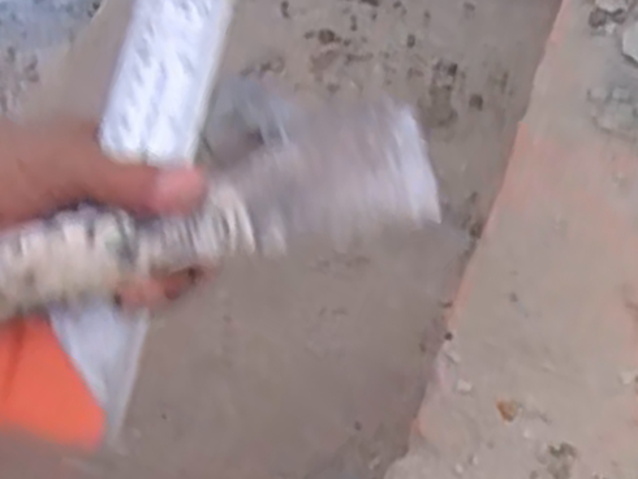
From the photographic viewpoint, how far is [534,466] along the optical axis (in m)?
0.456

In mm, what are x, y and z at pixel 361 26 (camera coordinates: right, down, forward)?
(33, -168, 805)

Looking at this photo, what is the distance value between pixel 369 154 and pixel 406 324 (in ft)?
0.872

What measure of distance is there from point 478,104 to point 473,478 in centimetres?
38.2

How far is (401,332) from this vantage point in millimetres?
661

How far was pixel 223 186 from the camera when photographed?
40.0 centimetres

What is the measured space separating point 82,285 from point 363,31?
1.536 feet

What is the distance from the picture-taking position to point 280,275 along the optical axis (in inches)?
27.66

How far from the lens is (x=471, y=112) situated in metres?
0.767

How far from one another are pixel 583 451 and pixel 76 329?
22.1 centimetres

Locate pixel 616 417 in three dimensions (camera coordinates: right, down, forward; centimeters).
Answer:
(13.1, 7.8, 46.1)

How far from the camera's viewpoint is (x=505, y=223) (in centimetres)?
52.0

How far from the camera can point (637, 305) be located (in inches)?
19.33

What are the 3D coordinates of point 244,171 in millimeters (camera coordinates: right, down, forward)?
(-29, -27, 406)

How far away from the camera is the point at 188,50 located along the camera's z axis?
42.6 cm

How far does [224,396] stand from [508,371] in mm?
228

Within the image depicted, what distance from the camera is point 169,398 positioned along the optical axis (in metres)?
0.650

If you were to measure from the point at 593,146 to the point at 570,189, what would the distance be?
3.2 centimetres
